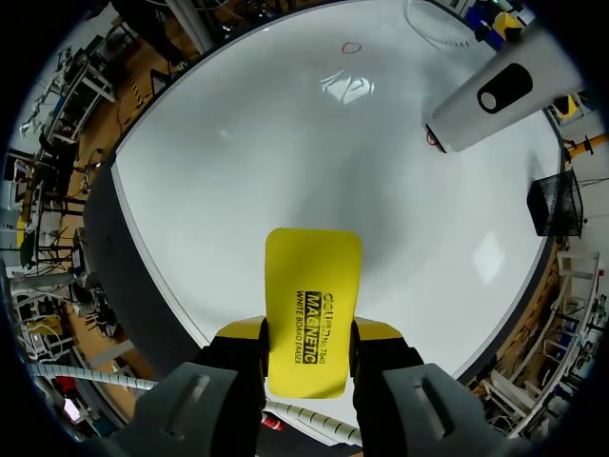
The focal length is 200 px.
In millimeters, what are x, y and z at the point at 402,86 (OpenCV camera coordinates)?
(114, -178, 175)

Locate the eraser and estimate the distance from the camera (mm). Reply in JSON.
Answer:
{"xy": [312, 286], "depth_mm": 103}

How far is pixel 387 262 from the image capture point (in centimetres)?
17.2

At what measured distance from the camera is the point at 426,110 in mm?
173

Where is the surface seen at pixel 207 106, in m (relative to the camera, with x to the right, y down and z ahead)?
(-0.124, -0.155, 0.187)

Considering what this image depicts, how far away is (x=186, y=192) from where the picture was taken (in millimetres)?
183

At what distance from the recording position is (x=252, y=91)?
7.24 inches

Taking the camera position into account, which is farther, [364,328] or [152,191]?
[152,191]

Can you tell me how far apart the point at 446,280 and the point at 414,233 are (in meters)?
0.064

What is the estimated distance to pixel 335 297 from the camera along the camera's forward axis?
102 mm

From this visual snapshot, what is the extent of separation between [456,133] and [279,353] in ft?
0.795

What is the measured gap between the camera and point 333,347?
101 mm

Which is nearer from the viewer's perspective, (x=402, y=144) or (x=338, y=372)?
(x=338, y=372)

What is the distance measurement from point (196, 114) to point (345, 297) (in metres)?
0.255

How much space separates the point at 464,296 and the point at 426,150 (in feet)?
0.541

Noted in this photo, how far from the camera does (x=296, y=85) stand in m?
0.181

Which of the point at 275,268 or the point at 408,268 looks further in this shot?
the point at 408,268

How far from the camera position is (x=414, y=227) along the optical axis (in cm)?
17.1
